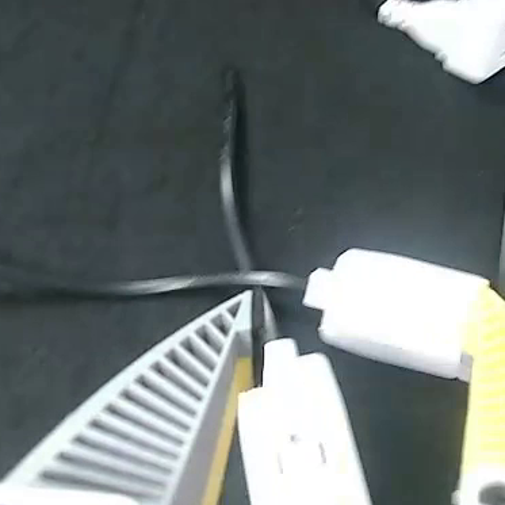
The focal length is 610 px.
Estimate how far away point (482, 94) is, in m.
0.27
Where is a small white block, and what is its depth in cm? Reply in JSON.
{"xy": [298, 444], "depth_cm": 17.3}
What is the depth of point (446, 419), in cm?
19.8
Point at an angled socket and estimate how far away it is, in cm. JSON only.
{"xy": [482, 26], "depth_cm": 25.5}
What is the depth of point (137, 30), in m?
0.27
